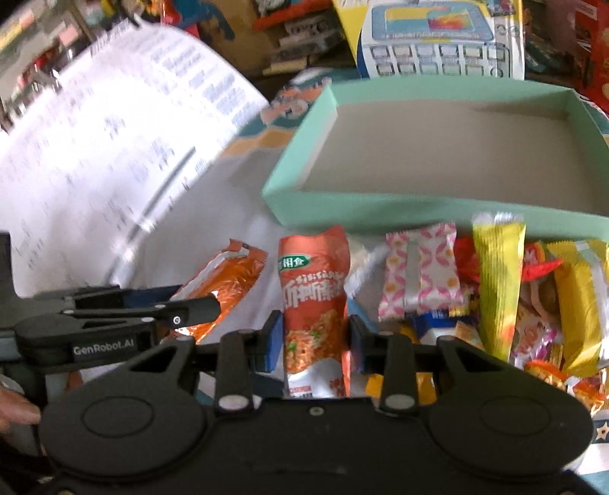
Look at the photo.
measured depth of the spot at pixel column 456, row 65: 35.8 cm
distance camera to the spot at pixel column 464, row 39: 30.7 cm
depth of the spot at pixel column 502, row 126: 29.2 cm
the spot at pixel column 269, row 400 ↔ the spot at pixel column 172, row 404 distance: 2.2 cm
